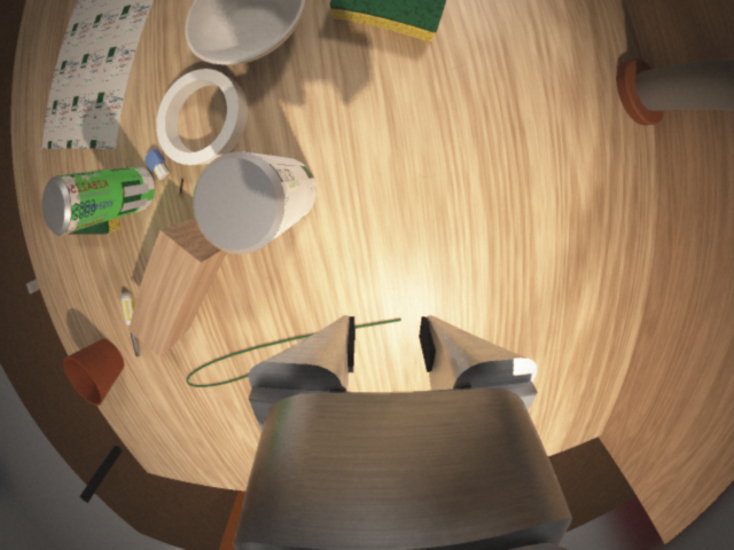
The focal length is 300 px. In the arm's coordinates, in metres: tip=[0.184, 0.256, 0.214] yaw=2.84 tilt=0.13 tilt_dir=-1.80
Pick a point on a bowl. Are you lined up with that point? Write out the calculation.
Bowl: pixel (240, 28)
Where the gripper would land: (376, 236)
Error right in the image ≈ -0.144 m
Error up in the image ≈ 0.231 m
Image right, in the arm's axes = (cos(yaw), sin(yaw)) = (cos(2.84), sin(2.84)) = (-0.955, 0.297)
Image up, in the arm's axes = (-sin(yaw), cos(yaw)) = (-0.297, -0.955)
Move = error right · image right + error up · image up = -0.144 · (-0.955, 0.297) + 0.231 · (-0.297, -0.955) = (0.069, -0.263) m
Goal = tip + move = (0.184, 0.256) + (0.069, -0.263) = (0.253, -0.007) m
Distance to move = √(0.069² + (-0.263)²) = 0.272 m
Lined up (within 0.02 m)? 0.272 ≥ 0.02, so no
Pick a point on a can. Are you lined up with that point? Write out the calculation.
Can: pixel (250, 199)
Where the gripper would land: (376, 236)
Error right in the image ≈ -0.080 m
Error up in the image ≈ 0.049 m
Image right, in the arm's axes = (cos(yaw), sin(yaw)) = (cos(2.84), sin(2.84)) = (-0.955, 0.297)
Image up, in the arm's axes = (-sin(yaw), cos(yaw)) = (-0.297, -0.955)
Move = error right · image right + error up · image up = -0.080 · (-0.955, 0.297) + 0.049 · (-0.297, -0.955) = (0.062, -0.071) m
Goal = tip + move = (0.184, 0.256) + (0.062, -0.071) = (0.246, 0.185) m
Distance to move = √(0.062² + (-0.071)²) = 0.094 m
Lined up (within 0.02 m)? 0.094 ≥ 0.02, so no
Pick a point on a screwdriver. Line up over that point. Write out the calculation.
Screwdriver: pixel (127, 312)
Where the gripper would land: (376, 236)
Error right in the image ≈ -0.331 m
Error up in the image ≈ -0.093 m
Image right, in the arm's axes = (cos(yaw), sin(yaw)) = (cos(2.84), sin(2.84)) = (-0.955, 0.297)
Image up, in the arm's axes = (-sin(yaw), cos(yaw)) = (-0.297, -0.955)
Move = error right · image right + error up · image up = -0.331 · (-0.955, 0.297) + (-0.093) · (-0.297, -0.955) = (0.344, -0.009) m
Goal = tip + move = (0.184, 0.256) + (0.344, -0.009) = (0.528, 0.247) m
Distance to move = √(0.344² + (-0.009)²) = 0.344 m
Lined up before the move (within 0.02 m)? 0.344 ≥ 0.02, so no
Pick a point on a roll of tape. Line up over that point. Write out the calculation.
Roll of tape: pixel (176, 104)
Where the gripper would land: (376, 236)
Error right in the image ≈ -0.214 m
Error up in the image ≈ 0.151 m
Image right, in the arm's axes = (cos(yaw), sin(yaw)) = (cos(2.84), sin(2.84)) = (-0.955, 0.297)
Image up, in the arm's axes = (-sin(yaw), cos(yaw)) = (-0.297, -0.955)
Move = error right · image right + error up · image up = -0.214 · (-0.955, 0.297) + 0.151 · (-0.297, -0.955) = (0.160, -0.208) m
Goal = tip + move = (0.184, 0.256) + (0.160, -0.208) = (0.344, 0.048) m
Distance to move = √(0.160² + (-0.208)²) = 0.262 m
Lined up before the move (within 0.02 m)? 0.262 ≥ 0.02, so no
